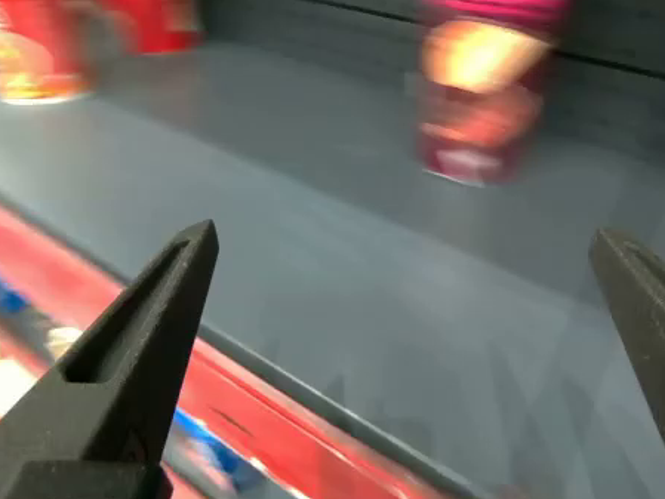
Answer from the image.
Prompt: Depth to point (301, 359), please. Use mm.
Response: The depth is 239 mm.

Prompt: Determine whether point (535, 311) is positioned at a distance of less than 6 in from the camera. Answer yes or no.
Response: No

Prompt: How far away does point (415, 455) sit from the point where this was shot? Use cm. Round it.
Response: Roughly 21 cm from the viewpoint.

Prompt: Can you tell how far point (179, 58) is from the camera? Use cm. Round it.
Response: It's roughly 50 cm from the lens.

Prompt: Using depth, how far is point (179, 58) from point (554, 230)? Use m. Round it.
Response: Somewhere around 0.40 m.

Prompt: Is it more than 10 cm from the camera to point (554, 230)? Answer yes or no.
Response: Yes

